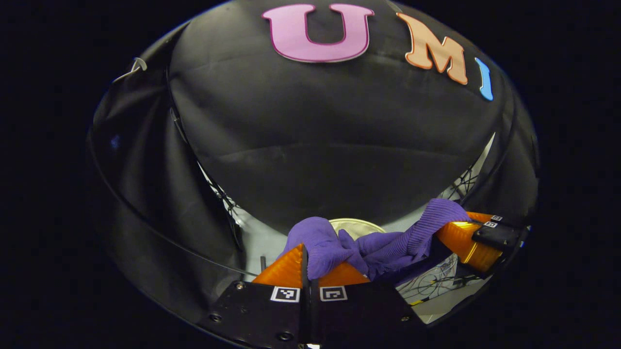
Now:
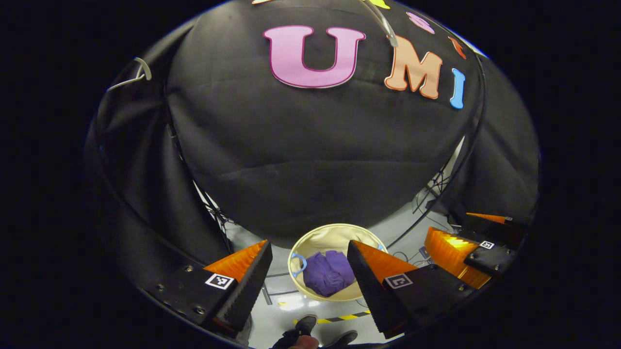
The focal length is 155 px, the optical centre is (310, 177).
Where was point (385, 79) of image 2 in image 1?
[406, 55]
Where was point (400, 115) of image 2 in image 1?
[427, 97]
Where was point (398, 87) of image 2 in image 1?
[422, 64]
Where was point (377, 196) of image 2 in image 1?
[399, 189]
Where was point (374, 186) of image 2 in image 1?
[396, 178]
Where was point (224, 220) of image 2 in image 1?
[231, 204]
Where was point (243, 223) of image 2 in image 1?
[249, 209]
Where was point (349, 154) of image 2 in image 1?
[368, 138]
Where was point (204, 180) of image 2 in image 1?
[206, 161]
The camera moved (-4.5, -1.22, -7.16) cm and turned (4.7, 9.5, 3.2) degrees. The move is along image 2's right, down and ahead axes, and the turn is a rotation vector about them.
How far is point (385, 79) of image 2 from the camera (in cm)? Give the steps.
In image 1: (406, 55)
Lens distortion: too large to triangulate
Depth by eye ≈ 35.3 cm
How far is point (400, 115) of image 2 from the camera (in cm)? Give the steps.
In image 1: (427, 97)
Lens distortion: too large to triangulate
Depth by eye ≈ 45.7 cm
